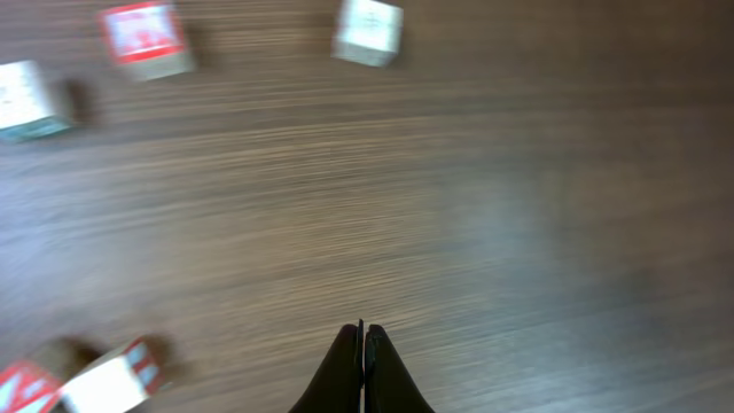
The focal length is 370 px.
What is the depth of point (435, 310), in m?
0.28
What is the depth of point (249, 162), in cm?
24.6
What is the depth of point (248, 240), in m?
0.25
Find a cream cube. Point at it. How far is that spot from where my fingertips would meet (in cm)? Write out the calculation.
Where the fingertips would meet: pixel (362, 342), depth ~ 9.5 cm
Cream cube: pixel (34, 107), depth ~ 19.3 cm
Forward = object depth - fingertip depth = 19.3 - 9.5 = 9.8 cm
Right of the fingertips ~ -17.2 cm
Down from the fingertips ~ -8.6 cm
Distance = sqrt(forward**2 + right**2 + down**2) = sqrt(9.8**2 + (-17.2)**2 + (-8.6)**2) = 21.6 cm
